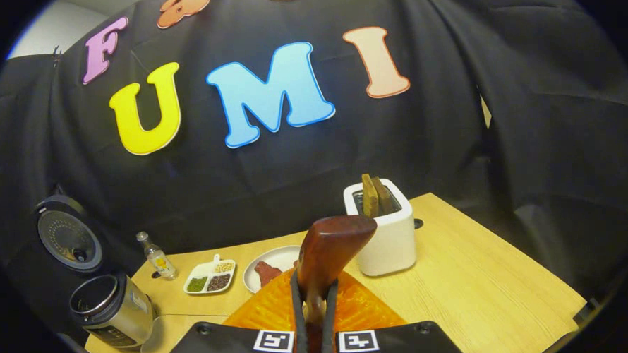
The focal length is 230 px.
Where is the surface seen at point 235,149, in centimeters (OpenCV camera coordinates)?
(-25.7, -10.0, 70.0)

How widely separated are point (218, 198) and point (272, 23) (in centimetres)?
72.9

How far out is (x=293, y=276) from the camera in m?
0.118

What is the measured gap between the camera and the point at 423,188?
769 millimetres

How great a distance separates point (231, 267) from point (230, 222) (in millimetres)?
218

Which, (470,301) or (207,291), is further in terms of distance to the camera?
(207,291)

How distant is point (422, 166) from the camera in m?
0.751

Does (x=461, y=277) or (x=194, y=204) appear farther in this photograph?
(x=194, y=204)

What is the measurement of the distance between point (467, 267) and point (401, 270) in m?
0.145

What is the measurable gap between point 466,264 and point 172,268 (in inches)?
32.39

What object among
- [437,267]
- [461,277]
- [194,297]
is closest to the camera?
[461,277]

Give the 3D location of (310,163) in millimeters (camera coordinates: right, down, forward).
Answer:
(-13, -48, 729)

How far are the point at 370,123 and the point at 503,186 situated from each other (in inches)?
21.68

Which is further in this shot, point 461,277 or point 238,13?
point 238,13

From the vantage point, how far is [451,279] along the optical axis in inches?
12.86

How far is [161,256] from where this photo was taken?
55.3 cm

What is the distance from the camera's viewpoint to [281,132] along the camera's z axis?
0.698m

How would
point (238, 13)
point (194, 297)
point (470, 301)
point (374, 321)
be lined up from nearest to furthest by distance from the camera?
point (374, 321), point (470, 301), point (194, 297), point (238, 13)

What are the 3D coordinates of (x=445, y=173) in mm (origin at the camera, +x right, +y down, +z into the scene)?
(489, -12, 737)

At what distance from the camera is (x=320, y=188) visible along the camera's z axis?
0.752m

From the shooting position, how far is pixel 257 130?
2.263 feet

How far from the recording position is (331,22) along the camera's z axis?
62.2cm

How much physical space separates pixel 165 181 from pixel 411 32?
1110mm
